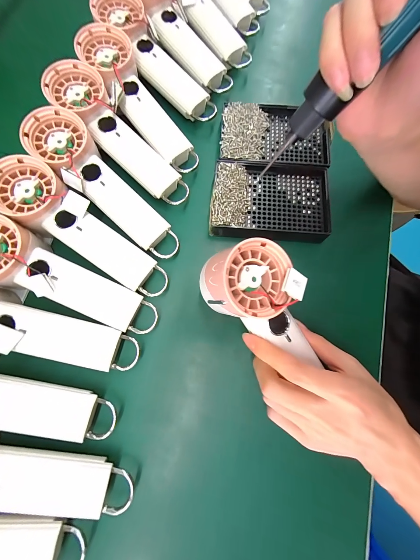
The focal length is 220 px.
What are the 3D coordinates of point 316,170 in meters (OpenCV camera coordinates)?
(0.129, -0.133, 0.268)

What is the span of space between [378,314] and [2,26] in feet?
5.96

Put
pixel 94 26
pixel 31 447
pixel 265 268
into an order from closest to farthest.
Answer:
1. pixel 265 268
2. pixel 31 447
3. pixel 94 26

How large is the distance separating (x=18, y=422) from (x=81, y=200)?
0.21 metres

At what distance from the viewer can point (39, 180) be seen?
0.730ft

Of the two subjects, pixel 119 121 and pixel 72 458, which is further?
pixel 119 121

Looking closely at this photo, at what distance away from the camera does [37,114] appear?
0.23 m

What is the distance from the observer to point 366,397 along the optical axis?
165mm

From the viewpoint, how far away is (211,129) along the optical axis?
1.009ft

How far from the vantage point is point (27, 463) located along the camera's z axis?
7.32 inches

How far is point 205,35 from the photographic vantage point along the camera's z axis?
0.31 metres

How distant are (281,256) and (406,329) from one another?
236mm

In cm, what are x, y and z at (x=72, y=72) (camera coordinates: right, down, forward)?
(-15.4, -23.1, 24.7)

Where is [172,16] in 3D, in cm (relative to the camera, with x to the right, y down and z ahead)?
(-4.9, -34.7, 29.2)

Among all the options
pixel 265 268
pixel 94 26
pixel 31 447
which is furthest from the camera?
pixel 94 26

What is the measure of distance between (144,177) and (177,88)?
12.9 centimetres

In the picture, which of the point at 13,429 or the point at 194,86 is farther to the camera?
the point at 194,86

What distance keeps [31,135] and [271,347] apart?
12.28 inches

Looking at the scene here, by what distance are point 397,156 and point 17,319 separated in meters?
0.37

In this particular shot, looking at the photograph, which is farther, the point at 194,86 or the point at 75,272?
the point at 194,86

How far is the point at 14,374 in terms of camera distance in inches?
8.41

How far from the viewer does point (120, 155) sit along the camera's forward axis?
0.840ft

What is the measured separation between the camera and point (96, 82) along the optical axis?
0.25 m
